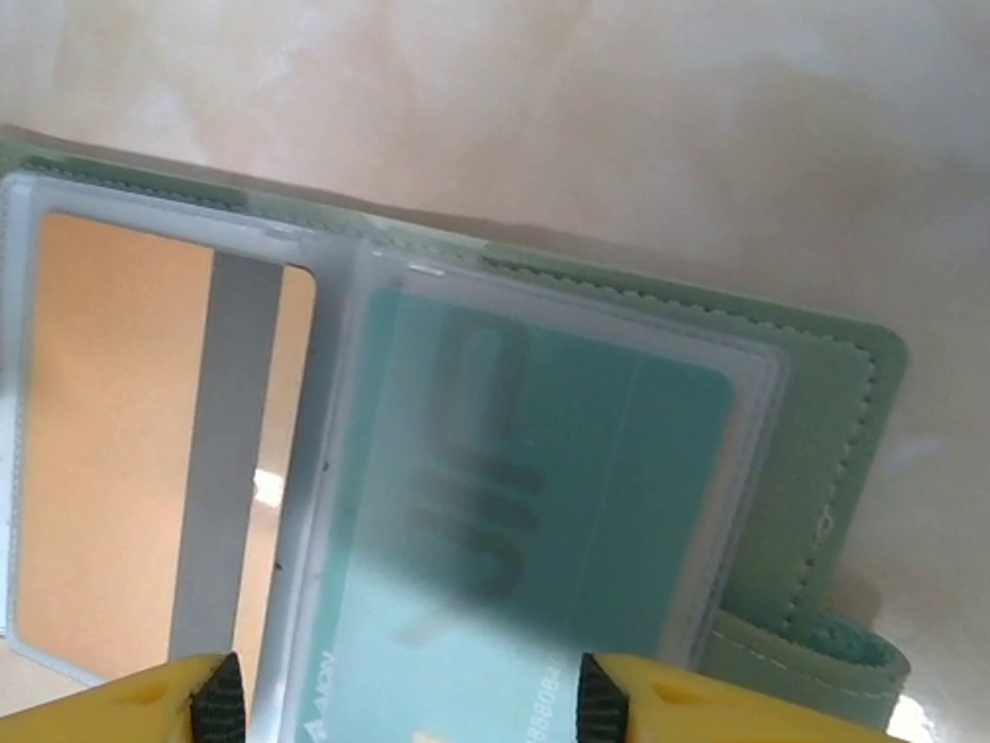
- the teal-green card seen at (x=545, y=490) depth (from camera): 0.12 m
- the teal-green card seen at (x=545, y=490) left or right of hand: Right
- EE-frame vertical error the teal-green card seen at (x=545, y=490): Up by 0.01 m
